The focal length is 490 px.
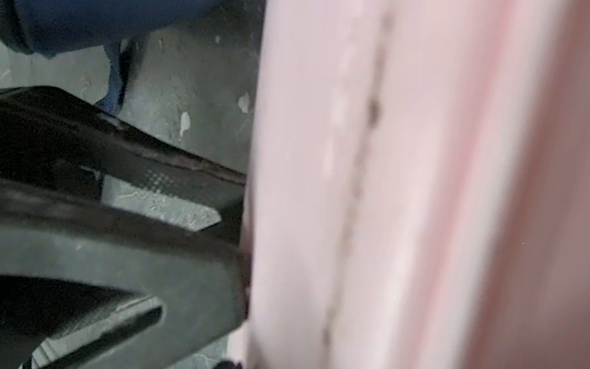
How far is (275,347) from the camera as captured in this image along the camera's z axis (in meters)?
0.082

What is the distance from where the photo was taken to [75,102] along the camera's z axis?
0.162 meters

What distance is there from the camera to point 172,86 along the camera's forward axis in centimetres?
22.0

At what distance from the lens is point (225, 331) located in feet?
0.376

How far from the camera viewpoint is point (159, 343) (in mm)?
114

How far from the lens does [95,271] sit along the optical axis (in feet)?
0.342

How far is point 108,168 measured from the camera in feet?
0.468
